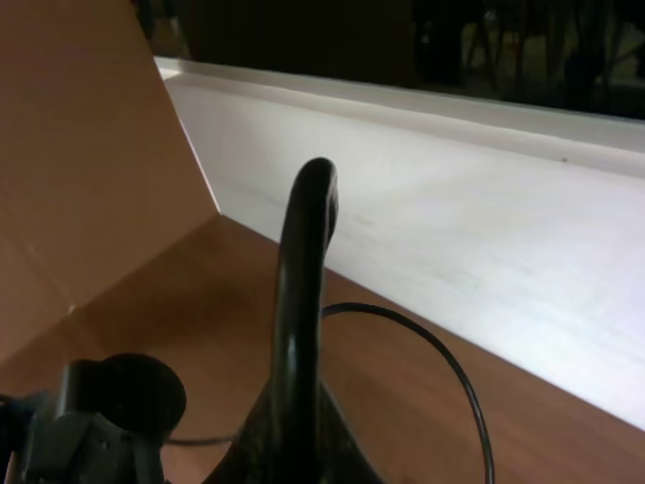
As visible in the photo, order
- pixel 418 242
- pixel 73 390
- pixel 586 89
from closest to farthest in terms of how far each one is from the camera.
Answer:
pixel 73 390 < pixel 418 242 < pixel 586 89

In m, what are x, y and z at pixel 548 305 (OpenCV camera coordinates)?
(0.294, 0.083, 0.578)

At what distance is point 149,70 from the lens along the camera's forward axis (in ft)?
2.919

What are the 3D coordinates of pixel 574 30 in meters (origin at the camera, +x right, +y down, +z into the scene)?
(0.976, -0.822, 1.724)

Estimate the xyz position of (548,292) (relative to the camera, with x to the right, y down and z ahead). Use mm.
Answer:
(287, 64, 565)

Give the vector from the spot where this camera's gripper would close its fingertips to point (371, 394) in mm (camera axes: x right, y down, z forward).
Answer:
(81, 204, 593)

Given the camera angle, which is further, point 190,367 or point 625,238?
point 190,367

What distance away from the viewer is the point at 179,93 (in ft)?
3.075

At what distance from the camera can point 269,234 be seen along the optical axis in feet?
3.383

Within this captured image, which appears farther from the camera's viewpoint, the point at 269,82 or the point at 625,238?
the point at 269,82

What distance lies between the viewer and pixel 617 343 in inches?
21.23

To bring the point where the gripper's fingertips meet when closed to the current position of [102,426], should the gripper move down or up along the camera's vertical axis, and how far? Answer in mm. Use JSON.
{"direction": "down", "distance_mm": 64}

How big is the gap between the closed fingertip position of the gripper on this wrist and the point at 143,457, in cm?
18.0

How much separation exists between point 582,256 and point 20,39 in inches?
35.61

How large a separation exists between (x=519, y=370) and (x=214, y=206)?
31.56 inches

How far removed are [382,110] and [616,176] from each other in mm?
274

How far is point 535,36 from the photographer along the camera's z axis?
183.6 centimetres

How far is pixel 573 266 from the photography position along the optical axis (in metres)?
0.520

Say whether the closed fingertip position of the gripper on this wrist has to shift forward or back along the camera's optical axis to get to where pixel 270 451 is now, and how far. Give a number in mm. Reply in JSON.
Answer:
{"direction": "back", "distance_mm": 32}

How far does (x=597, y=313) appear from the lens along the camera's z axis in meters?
0.533

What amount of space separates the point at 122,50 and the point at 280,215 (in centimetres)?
45.3

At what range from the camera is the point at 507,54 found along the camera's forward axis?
77.12 inches

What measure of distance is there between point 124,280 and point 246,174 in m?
0.391

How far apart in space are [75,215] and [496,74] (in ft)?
6.245

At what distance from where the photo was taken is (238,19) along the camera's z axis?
1140mm

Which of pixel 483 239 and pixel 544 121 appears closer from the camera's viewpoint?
pixel 544 121

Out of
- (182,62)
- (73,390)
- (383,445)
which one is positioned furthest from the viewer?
(182,62)
